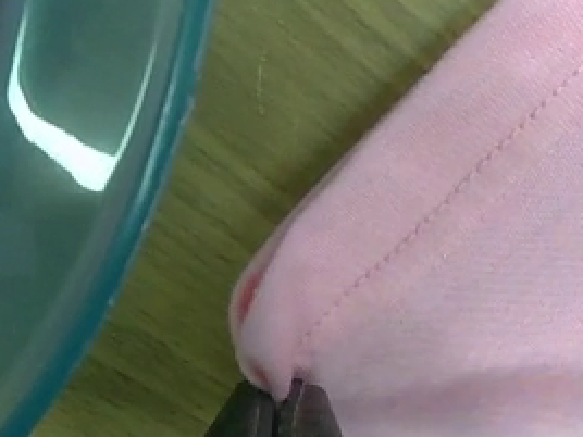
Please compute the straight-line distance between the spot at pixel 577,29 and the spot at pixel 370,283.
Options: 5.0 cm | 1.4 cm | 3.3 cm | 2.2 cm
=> 5.0 cm
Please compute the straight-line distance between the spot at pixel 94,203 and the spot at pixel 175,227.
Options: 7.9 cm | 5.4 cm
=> 7.9 cm
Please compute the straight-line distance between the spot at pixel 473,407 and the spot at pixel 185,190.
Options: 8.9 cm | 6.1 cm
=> 6.1 cm
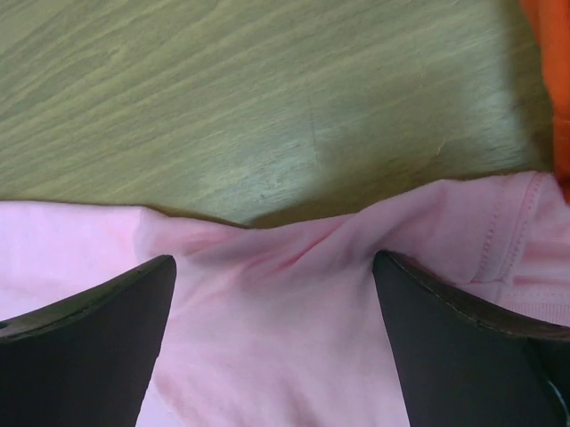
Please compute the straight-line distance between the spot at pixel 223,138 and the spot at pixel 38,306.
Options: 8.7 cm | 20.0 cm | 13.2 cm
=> 20.0 cm
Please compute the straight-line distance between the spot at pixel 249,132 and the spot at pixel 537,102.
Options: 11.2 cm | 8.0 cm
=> 11.2 cm
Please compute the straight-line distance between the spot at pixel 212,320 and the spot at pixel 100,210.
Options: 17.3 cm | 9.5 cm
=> 9.5 cm
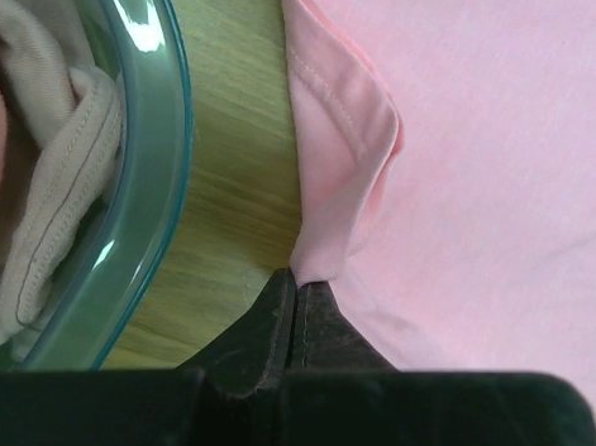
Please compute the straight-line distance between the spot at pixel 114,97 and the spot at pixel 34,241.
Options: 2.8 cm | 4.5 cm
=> 4.5 cm
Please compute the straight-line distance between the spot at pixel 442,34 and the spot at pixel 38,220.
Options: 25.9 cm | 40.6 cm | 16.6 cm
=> 16.6 cm
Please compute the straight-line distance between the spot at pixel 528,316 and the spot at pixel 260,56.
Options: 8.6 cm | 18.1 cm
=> 18.1 cm
